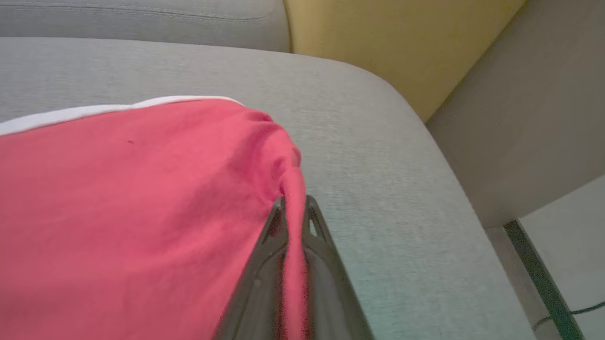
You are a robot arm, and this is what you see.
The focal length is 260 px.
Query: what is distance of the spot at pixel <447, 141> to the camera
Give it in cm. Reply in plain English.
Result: The camera is 53.5cm from the spot at pixel <447, 141>.
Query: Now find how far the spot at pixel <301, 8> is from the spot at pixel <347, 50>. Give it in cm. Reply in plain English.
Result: About 10.0cm, straight-line.
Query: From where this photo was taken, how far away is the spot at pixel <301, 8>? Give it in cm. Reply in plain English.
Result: About 40.4cm from the camera.
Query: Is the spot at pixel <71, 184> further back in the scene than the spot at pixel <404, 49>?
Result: no
